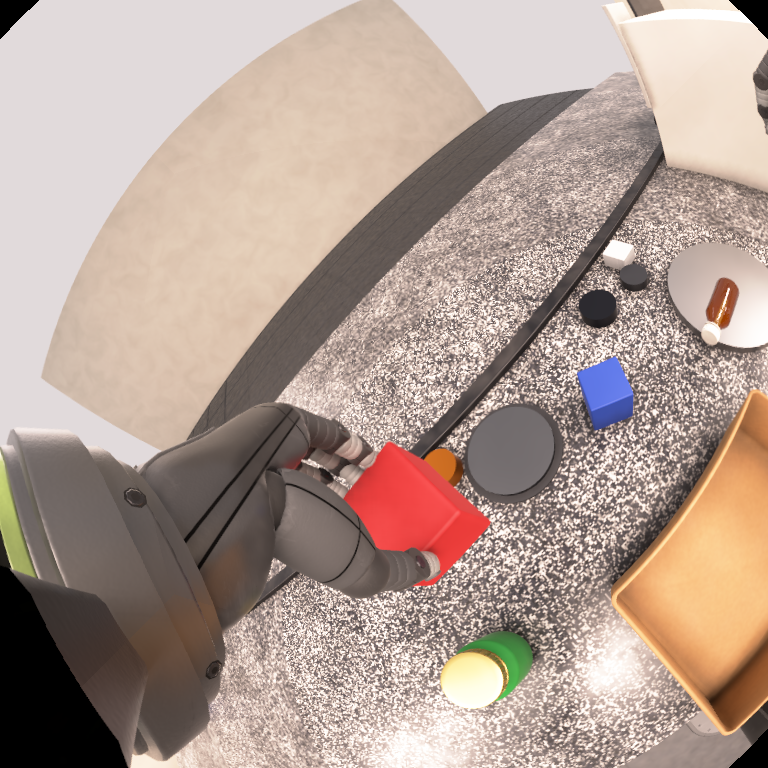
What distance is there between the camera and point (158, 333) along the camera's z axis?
3940 mm

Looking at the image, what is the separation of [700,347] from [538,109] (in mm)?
5242

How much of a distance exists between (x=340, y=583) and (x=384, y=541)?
0.07m

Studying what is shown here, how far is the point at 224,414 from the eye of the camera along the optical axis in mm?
3965

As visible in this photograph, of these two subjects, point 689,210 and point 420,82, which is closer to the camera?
point 689,210

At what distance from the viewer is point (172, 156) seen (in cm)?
278.9

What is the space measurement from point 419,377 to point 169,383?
531.8 centimetres

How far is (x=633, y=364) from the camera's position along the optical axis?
291mm

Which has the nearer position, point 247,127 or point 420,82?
point 247,127

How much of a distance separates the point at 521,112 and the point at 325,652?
5929 millimetres

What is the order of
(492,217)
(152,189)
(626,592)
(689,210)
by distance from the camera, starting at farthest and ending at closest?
(152,189)
(492,217)
(689,210)
(626,592)

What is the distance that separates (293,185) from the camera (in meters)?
3.78

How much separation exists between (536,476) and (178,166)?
508.7 cm

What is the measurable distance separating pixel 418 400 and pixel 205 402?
17.638 ft

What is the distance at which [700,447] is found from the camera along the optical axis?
0.643ft

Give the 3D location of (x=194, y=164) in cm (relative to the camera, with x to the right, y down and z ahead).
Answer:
(-264.8, -306.7, 300.7)

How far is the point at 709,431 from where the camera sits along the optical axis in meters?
0.19

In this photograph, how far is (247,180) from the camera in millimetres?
3471

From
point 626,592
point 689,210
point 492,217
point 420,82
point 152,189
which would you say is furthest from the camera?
point 420,82

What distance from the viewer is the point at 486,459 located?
0.36 metres

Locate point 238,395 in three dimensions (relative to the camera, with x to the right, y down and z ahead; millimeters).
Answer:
(-1979, 156, 3915)

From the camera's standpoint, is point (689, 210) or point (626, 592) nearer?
point (626, 592)

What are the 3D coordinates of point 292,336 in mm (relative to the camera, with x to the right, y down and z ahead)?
(-1099, -570, 3597)
